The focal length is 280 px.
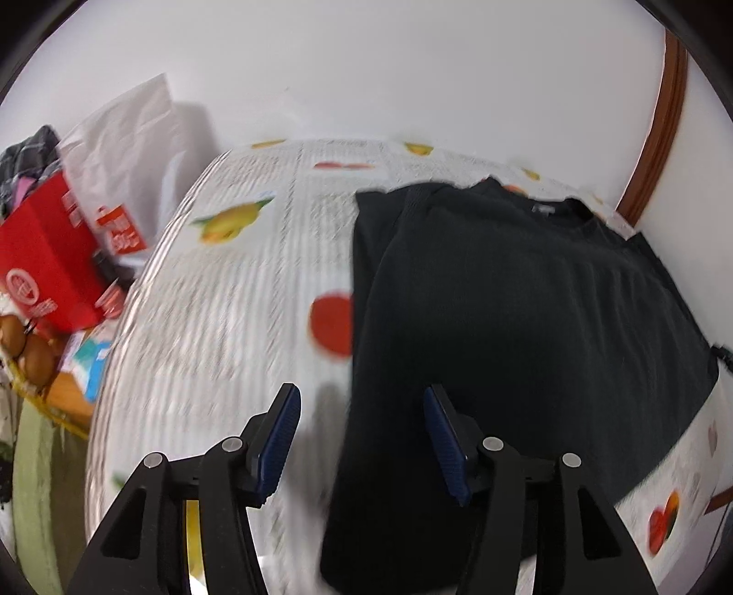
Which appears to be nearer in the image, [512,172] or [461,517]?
[461,517]

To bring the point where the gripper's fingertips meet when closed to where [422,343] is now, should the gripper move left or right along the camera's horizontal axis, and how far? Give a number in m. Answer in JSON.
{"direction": "right", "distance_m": 0.033}

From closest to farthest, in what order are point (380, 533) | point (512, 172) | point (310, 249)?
point (380, 533), point (310, 249), point (512, 172)

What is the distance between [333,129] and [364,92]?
8.1 cm

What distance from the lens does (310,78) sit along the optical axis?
0.998 ft

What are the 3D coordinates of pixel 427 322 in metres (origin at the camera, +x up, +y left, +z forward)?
(-0.002, -0.037, 0.160)

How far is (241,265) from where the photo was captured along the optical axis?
202 millimetres

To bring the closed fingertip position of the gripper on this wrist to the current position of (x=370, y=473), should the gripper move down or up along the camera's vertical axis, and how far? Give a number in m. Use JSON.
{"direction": "down", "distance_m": 0.035}

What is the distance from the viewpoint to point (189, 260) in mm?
202

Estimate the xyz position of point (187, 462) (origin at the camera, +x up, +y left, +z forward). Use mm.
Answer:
(-45, 55, 69)

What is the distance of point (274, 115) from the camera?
34.5cm

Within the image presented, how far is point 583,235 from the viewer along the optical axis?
272 mm

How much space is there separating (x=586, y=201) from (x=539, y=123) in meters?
0.182

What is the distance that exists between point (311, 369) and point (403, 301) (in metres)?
0.066

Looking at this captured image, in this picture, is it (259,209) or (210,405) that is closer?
(210,405)

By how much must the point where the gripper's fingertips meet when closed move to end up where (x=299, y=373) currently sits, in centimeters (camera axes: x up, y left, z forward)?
(0.4, 3.6, 2.6)

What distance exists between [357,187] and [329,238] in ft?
0.323

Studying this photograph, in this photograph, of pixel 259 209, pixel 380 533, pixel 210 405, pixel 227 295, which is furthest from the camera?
pixel 259 209

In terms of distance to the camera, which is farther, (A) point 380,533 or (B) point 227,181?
(B) point 227,181

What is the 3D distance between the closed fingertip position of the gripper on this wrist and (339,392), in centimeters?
2.6

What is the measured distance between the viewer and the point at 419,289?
0.564 ft

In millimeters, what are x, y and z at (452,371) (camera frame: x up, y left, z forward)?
(-29, -48, 147)

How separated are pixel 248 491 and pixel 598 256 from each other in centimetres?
36.5

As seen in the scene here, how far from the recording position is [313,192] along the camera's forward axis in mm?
272

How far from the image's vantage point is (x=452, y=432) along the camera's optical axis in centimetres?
8.6

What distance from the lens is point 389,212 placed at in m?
0.221

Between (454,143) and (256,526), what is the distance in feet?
1.787
